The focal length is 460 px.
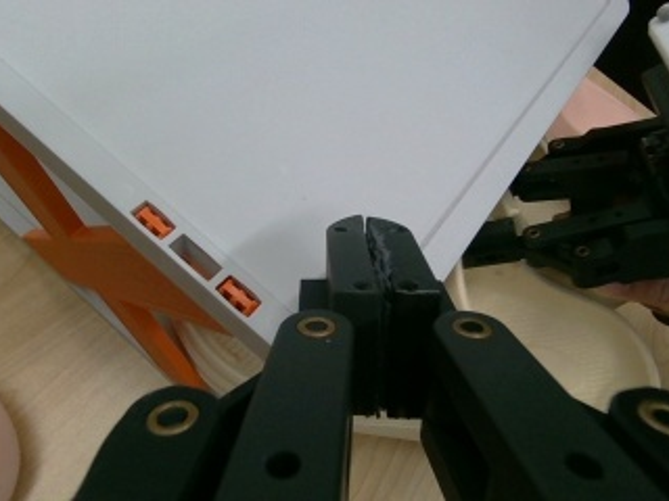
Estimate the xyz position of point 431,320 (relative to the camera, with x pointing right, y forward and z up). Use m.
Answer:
(0.017, 0.079, -0.012)

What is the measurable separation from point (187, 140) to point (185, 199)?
0.018 m

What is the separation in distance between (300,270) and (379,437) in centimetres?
19.1

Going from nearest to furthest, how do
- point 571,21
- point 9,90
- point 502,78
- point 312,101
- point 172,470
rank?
point 172,470 < point 9,90 < point 312,101 < point 502,78 < point 571,21

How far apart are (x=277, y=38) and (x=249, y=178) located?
2.11 inches

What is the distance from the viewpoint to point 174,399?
60 mm

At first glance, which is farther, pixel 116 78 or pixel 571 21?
pixel 571 21

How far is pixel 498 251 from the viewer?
0.219 meters

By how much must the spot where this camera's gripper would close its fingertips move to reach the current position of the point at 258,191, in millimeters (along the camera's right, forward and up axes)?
(-26, 4, 17)

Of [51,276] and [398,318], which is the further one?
[51,276]

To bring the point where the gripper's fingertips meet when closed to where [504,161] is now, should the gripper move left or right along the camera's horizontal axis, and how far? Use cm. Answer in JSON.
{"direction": "right", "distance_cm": 4.7}

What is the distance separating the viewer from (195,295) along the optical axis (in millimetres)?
105

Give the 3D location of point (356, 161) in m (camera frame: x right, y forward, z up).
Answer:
(0.006, 0.129, 0.025)

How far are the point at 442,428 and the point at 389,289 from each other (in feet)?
0.082

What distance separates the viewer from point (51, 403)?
0.226m

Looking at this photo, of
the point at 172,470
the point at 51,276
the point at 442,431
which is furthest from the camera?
the point at 51,276

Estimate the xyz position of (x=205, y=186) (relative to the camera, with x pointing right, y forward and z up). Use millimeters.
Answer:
(-32, 112, 16)

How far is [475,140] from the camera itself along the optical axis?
0.145 metres

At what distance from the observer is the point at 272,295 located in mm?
103

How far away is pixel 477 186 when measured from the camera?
135 mm

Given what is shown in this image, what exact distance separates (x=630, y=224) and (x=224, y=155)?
0.540 ft

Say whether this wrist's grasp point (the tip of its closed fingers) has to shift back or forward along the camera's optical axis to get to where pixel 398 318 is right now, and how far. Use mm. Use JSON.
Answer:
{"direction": "back", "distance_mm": 33}

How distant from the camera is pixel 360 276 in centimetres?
8.1

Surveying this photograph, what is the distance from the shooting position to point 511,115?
0.510 ft

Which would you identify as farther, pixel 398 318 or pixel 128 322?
pixel 128 322

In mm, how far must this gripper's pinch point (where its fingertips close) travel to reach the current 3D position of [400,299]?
35

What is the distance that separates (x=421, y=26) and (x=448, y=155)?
57 millimetres
